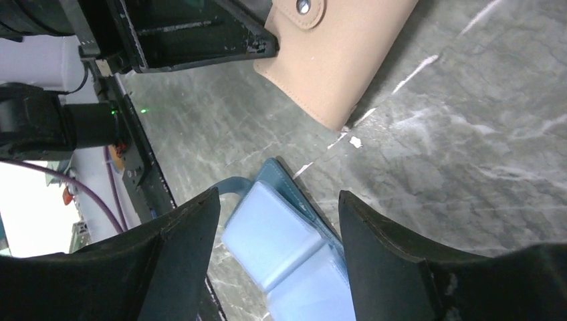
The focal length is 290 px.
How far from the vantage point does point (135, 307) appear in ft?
0.23

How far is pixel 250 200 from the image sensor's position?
0.708 ft

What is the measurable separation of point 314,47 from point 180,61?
83 millimetres

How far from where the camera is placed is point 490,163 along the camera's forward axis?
13.2 centimetres

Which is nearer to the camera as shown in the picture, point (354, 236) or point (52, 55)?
point (354, 236)

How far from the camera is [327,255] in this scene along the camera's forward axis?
19.4 cm

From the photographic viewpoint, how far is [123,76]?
414mm

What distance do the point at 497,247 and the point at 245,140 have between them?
0.609ft

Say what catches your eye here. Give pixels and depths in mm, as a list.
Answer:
- table [414, 160]: 154 mm

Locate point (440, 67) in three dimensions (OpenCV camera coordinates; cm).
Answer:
(7.3, -4.4, 13.9)

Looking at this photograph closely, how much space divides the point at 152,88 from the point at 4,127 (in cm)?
15.6

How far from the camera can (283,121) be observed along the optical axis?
21.4cm

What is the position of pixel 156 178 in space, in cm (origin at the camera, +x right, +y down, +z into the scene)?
(-17.7, 2.6, 38.7)

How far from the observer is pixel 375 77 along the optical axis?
162mm

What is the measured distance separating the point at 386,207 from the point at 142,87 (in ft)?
1.13

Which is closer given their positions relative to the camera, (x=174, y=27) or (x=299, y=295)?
(x=174, y=27)

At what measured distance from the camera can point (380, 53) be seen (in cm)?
14.6

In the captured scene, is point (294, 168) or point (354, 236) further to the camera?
point (294, 168)
